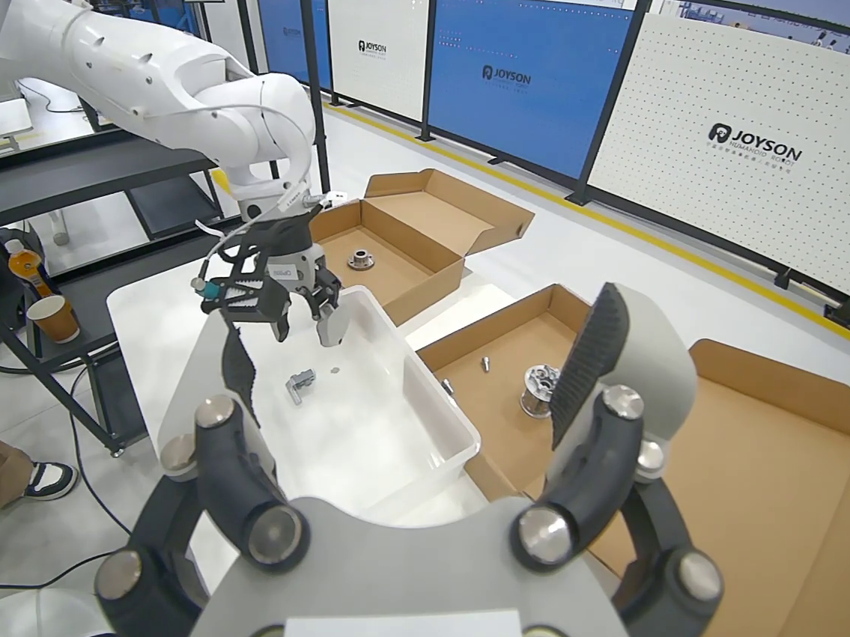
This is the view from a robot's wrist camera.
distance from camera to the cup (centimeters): 71.8
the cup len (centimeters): 11.1
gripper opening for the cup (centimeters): 7.2
